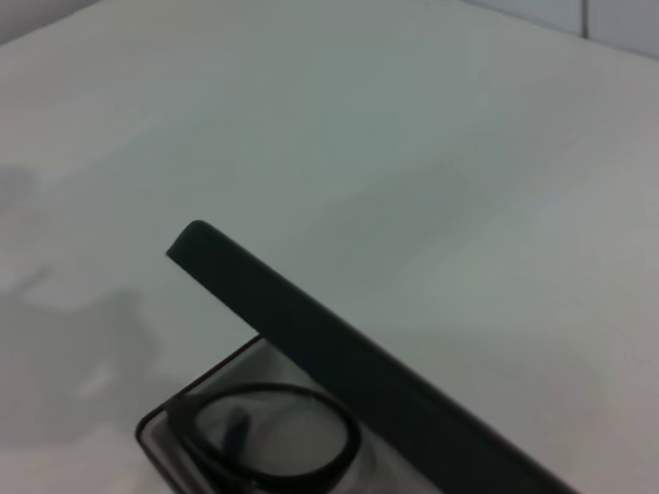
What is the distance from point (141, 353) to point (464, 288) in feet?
0.471

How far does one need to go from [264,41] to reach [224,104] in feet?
0.286

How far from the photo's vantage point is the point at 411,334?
316 mm

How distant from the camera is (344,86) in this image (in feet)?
1.593

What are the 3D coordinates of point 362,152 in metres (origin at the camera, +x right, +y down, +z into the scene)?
(0.018, -0.053, 0.425)

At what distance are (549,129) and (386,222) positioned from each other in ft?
0.349

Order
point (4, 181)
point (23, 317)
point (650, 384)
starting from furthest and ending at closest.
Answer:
1. point (4, 181)
2. point (23, 317)
3. point (650, 384)

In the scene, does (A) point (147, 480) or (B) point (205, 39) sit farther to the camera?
(B) point (205, 39)

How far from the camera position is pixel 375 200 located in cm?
38.9

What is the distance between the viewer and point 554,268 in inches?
12.97

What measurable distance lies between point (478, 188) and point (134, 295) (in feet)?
0.576

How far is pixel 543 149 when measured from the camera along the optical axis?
39.5 cm

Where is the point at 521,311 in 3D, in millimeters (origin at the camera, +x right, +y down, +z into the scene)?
(79, 26, 315)

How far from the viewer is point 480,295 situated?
0.326m

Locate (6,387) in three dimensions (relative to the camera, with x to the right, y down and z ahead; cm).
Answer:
(-13.9, 6.1, 33.3)

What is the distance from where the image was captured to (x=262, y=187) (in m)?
0.415

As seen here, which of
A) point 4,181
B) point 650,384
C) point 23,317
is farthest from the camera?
point 4,181

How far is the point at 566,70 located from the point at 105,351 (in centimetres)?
29.8

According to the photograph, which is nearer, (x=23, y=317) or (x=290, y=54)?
(x=23, y=317)

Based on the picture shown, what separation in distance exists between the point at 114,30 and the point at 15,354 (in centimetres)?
34.9

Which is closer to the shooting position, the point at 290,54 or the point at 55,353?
the point at 55,353

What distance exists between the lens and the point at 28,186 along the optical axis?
46.3 centimetres

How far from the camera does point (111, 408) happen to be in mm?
313
